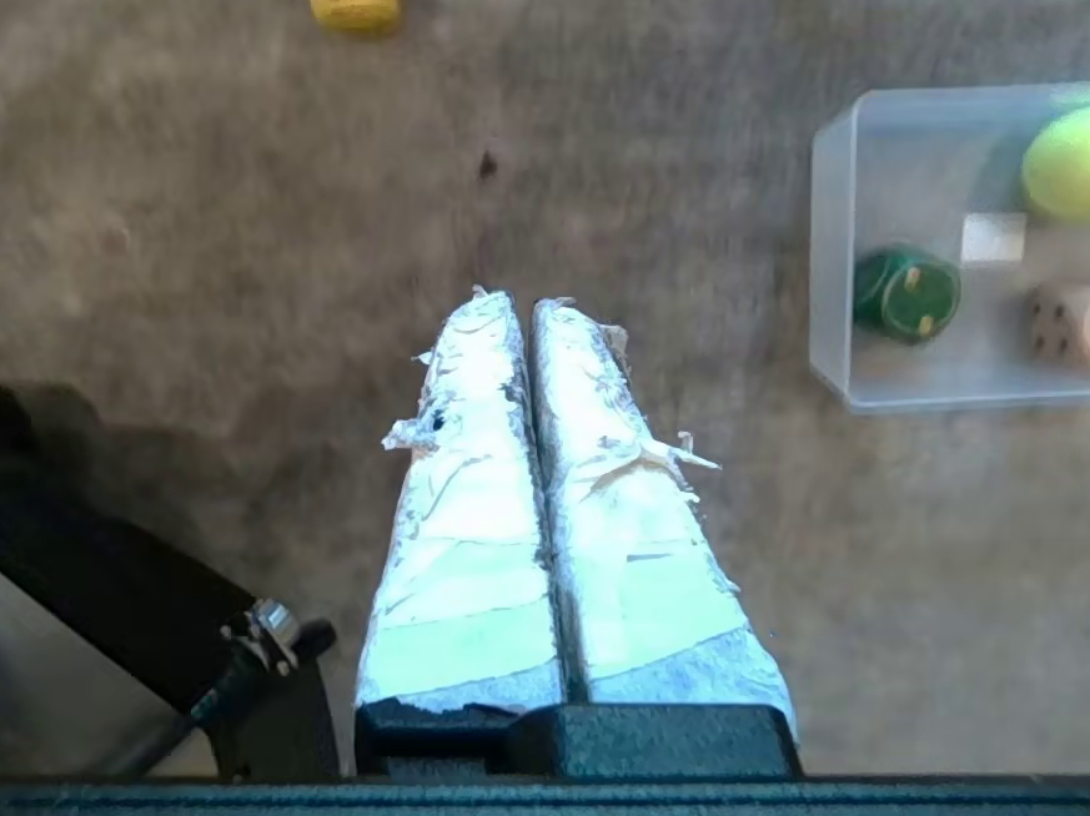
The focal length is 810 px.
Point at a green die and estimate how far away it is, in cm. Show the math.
Position in the image: (908, 283)
Opposite edges: (886, 336), (921, 251)
Span in pixels = √((921 − 886)² + (336 − 251)²) = 92 px
Physical span ≈ 5.4 cm
Depth = focal length × physical span / span in pixels = 810 × 5.4 / 92 = 47.5 cm
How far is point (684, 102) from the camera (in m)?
0.52
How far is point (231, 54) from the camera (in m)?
0.52
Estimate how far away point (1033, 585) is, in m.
0.57
